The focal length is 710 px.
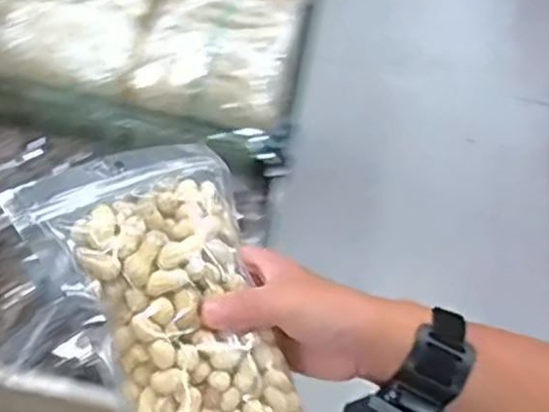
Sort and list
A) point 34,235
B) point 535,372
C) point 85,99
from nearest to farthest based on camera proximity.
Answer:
point 34,235 < point 535,372 < point 85,99

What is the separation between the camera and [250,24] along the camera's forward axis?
0.876 metres

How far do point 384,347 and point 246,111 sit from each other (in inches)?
18.65

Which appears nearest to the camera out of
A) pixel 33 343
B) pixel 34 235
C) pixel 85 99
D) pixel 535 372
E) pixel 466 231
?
pixel 34 235

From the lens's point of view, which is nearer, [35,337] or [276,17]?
[35,337]

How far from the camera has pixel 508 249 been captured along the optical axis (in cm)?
179.2

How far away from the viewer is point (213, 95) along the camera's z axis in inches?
33.74

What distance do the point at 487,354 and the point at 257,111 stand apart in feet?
1.565

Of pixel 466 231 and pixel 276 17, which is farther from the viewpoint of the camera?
pixel 466 231

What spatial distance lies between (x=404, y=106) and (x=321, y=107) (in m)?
0.207

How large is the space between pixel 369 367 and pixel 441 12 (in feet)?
6.277

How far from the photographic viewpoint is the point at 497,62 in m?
2.190

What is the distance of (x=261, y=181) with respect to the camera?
31.86 inches

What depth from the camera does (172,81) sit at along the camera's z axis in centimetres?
85.1

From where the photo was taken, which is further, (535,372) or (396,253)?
(396,253)

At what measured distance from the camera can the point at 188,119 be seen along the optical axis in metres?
0.862

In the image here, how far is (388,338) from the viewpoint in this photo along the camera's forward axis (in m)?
0.444

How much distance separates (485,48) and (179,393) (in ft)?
6.555

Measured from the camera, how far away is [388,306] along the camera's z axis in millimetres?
446

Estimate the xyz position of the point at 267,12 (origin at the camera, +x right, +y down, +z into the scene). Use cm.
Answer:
(-1.0, -24.2, 87.6)

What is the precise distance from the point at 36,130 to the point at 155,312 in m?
0.536

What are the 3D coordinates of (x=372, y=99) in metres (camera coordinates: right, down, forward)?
(0.247, -0.273, 1.840)

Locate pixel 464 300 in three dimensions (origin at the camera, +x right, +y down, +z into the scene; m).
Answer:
(0.476, 0.237, 1.877)
